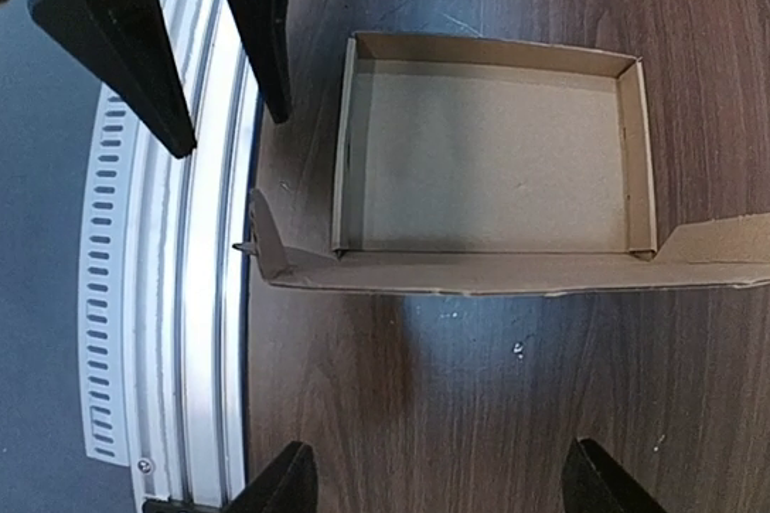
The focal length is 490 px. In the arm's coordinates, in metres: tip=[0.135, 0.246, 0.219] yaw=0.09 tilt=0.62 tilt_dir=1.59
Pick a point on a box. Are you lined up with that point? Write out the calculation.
Box: pixel (493, 170)
Where the gripper would land if lowered straight down: (410, 356)
Offset right in the image: about 0.055 m
Offset up in the image: about 0.118 m
Image right, in the arm's axes = (cos(yaw), sin(yaw)) = (cos(0.09), sin(0.09)) = (0.996, 0.090)
Image up, in the arm's axes = (-sin(yaw), cos(yaw)) = (-0.090, 0.996)
Move = offset right * image right + offset up * image up = 0.055 * (0.996, 0.090) + 0.118 * (-0.090, 0.996) = (0.044, 0.122) m
Target = tip + move = (0.135, 0.246) + (0.044, 0.122) = (0.179, 0.368) m
Length of the move = sqrt(0.044^2 + 0.122^2) = 0.130 m
Lined up (within 0.02 m)? 0.130 >= 0.02, so no
